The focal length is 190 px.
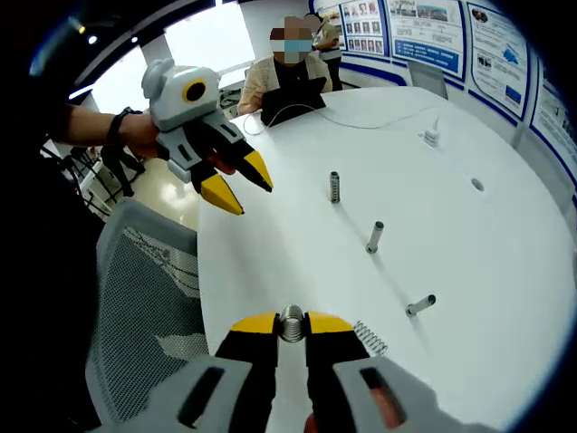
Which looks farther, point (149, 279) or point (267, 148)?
point (267, 148)

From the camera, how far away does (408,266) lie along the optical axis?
21.5 centimetres

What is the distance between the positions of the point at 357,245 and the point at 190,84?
0.920ft

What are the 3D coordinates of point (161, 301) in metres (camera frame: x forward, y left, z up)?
(0.230, 0.202, -0.131)

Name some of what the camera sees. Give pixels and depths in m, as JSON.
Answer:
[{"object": "loose spring", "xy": [369, 337], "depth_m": 0.174}]

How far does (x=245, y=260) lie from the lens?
27.3 cm

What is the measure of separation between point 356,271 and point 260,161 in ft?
0.59

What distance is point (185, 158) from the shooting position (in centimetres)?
17.0

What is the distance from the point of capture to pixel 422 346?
14.6 cm

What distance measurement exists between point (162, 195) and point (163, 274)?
2.12 meters

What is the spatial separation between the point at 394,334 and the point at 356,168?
29.6 cm

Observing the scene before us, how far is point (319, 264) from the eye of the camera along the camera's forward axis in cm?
24.7

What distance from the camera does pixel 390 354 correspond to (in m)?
0.15

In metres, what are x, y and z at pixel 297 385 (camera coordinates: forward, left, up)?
(0.154, -0.009, -0.193)

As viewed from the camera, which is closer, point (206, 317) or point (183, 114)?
point (183, 114)

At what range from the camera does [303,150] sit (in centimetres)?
42.1

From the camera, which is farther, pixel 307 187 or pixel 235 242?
pixel 307 187

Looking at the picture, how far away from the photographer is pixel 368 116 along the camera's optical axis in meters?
0.49
